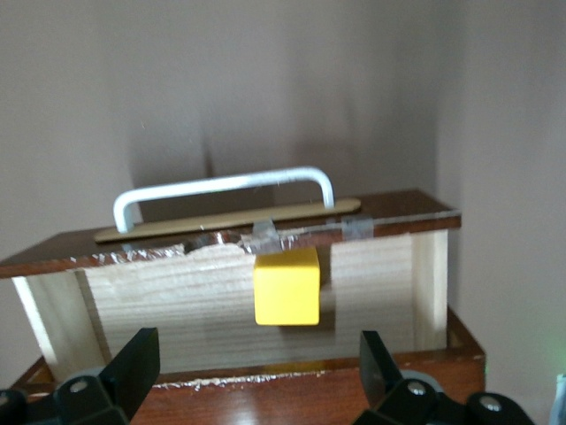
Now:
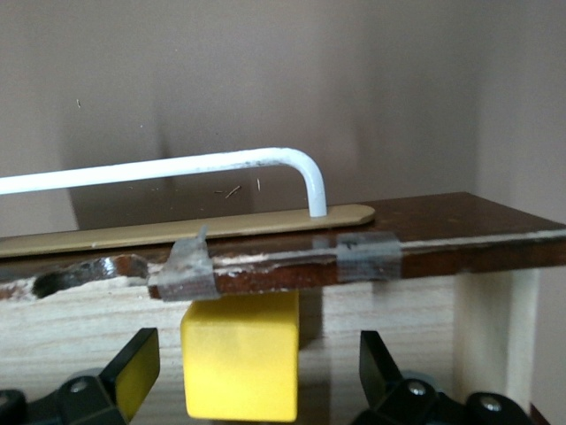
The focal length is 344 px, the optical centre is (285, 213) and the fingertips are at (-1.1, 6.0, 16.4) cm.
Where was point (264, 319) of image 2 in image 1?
[300, 265]
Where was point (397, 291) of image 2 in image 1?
[376, 251]
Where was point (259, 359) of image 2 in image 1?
[298, 287]
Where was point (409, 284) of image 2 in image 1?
[383, 246]
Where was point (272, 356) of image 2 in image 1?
[306, 286]
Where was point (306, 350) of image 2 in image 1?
[320, 290]
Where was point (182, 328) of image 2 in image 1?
[254, 272]
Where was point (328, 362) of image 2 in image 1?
[334, 298]
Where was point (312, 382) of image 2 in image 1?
[325, 311]
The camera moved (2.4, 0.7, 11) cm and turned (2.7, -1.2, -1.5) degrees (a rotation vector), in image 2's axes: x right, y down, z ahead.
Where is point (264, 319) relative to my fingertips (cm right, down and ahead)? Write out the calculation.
Match in image 1: (300, 265)
Lens distortion: small
Corrected for the turn = (300, 265) rotated by (-2.7, 1.2, 1.5) degrees = (306, 282)
Disparity in x = 306 - 264 = 42 px
Pixels from centre = 306 - 285 = 21 px
Depth = (focal length · move right - pixels from centre · move ahead) / disparity = (344 · 2.4 - 21 · 11) / 42 = (825.6 - 231) / 42 = 594.6 / 42 = 14.2 cm
Right of the camera = (x - centre x) · depth / focal length = (264 - 285) · 14.2 / 344 = -0.9 cm
Down from the camera = (y - centre y) · depth / focal length = (319 - 213) · 14.2 / 344 = 4.4 cm
Offset = (right, down, depth) - fingertips = (-0.9, 4.4, 14.2) - (-1.1, 6.0, 16.4) = (0.2, -1.6, -2.2) cm
Would the fingertips close on that exact spot? no
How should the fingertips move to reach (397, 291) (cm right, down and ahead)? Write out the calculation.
Match in image 1: (376, 251)
Lens distortion: small
Corrected for the turn = (376, 251) rotated by (-2.7, 1.2, 1.5) degrees = (383, 270)
Disparity in y = 270 - 291 = -21 px
Pixels from centre = 270 - 213 = 57 px
Depth = (focal length · move down - pixels from centre · move ahead) / disparity = (344 · 0.7 - 57 · 11) / (-21) = (240.8 - 627) / (-21) = -386.2 / (-21) = 18.4 cm
Right of the camera = (x - centre x) · depth / focal length = (397 - 285) · 18.4 / 344 = 6.0 cm
Down from the camera = (y - centre y) · depth / focal length = (291 - 213) · 18.4 / 344 = 4.2 cm
Offset = (right, down, depth) - fingertips = (6.0, 4.2, 18.4) - (-1.1, 6.0, 16.4) = (7.1, -1.8, 2.0) cm
Would the fingertips close on that exact spot? no
